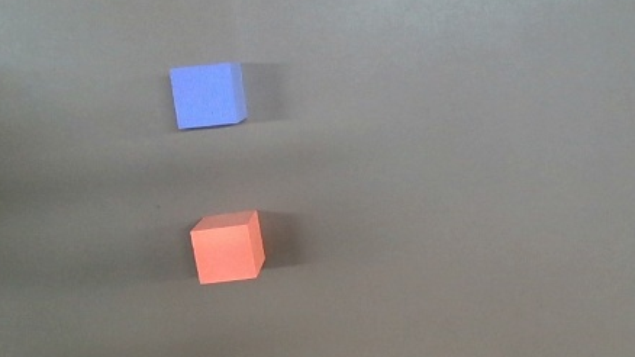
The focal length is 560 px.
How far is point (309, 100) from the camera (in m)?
0.613
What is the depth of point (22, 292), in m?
0.656
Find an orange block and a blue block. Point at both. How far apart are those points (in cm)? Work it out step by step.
Orange block: at (228, 245), depth ~ 58.8 cm
Blue block: at (208, 93), depth ~ 55.2 cm
Gap in the image plane ~ 15.4 cm
Depth gap = 58.8 - 55.2 = 3.6 cm
Total distance = sqrt(gap in the image plane**2 + depth gap**2) = sqrt(15.4**2 + 3.6**2) = 15.8 cm
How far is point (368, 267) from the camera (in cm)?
65.7
